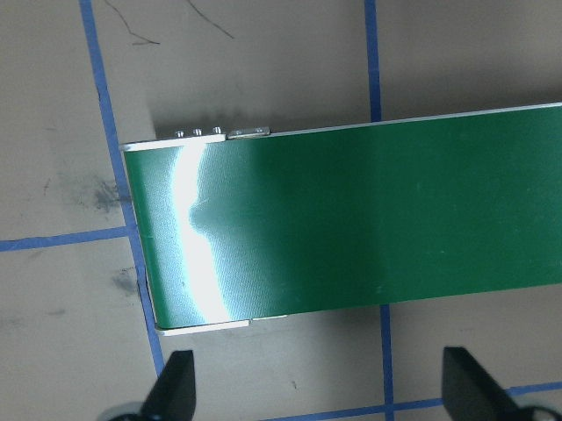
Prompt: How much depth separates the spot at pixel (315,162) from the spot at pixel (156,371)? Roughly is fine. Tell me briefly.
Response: Something like 4 in.

